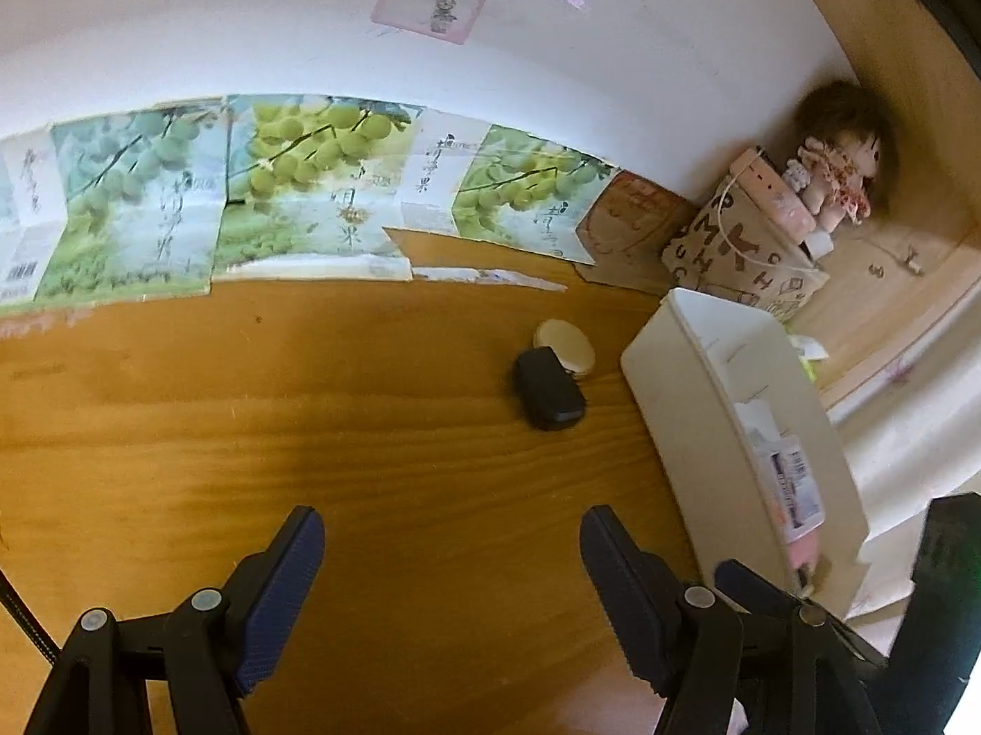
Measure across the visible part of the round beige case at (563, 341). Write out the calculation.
Physical size ≈ 5.3 cm
Edge pixels: (539, 324), (594, 365)
Apparent size = √((594 − 539)² + (365 − 324)²) = 69 px
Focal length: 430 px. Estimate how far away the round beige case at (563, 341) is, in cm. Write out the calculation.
Depth = focal length × physical size / apparent size = 430 × 5.3 / 69 = 33.0 cm
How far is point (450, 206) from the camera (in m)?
0.375
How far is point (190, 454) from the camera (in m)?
0.197
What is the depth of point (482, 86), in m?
0.268
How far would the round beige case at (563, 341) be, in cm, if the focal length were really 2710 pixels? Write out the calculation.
Depth = focal length × physical size / apparent size = 2710 × 5.3 / 69 = 208.2 cm
